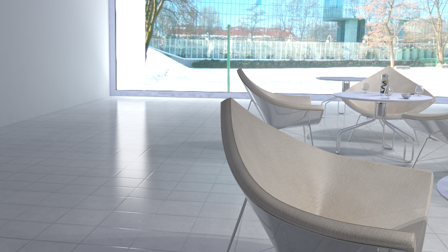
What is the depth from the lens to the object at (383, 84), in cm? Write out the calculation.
Opposite edges: (385, 73), (383, 94)
Actual size across the line of sight ≈ 18.1 cm
Apparent size = √((385 − 383)² + (94 − 73)²) = 21 px
Focal length ≈ 530 px
Distance from the camera = focal length × actual size ÷ apparent size = 530 × 18.1 ÷ 21 = 456.8 cm
